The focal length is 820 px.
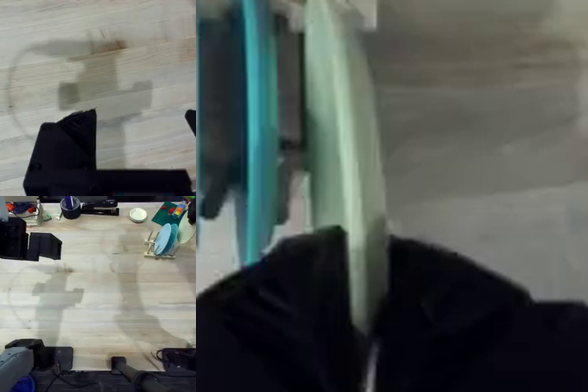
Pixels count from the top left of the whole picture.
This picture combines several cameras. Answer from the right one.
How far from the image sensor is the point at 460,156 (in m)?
0.37

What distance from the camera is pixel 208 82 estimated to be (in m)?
0.32

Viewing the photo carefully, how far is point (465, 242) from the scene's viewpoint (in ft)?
1.24

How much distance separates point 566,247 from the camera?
38.4 cm

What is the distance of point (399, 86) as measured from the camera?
35.7 cm

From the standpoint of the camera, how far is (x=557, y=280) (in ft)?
1.27

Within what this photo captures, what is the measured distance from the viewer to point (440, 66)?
0.35m

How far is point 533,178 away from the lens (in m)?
0.37

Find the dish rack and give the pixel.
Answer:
[219, 82]
